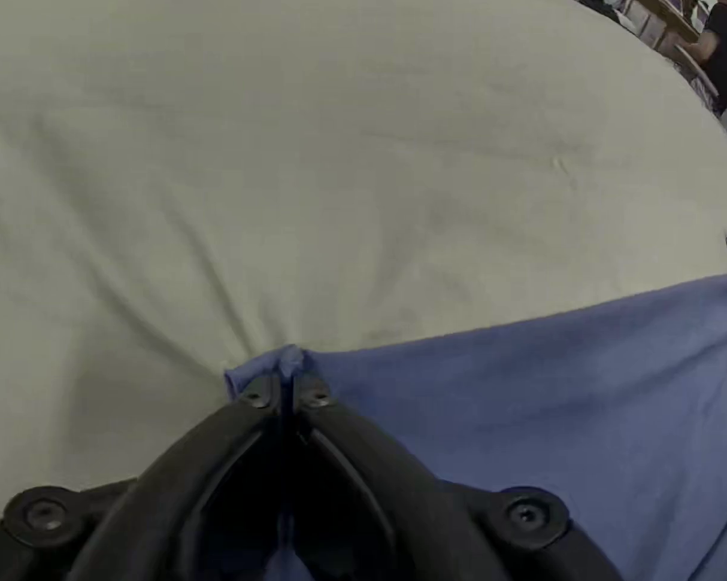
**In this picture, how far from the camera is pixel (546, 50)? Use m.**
0.276 m.

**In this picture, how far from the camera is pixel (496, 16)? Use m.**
0.292 m.

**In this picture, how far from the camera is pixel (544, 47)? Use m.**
0.278 m.

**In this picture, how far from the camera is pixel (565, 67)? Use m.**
0.264 m.

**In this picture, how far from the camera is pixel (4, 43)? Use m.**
0.121 m.

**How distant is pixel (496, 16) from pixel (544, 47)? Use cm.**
6.9 cm

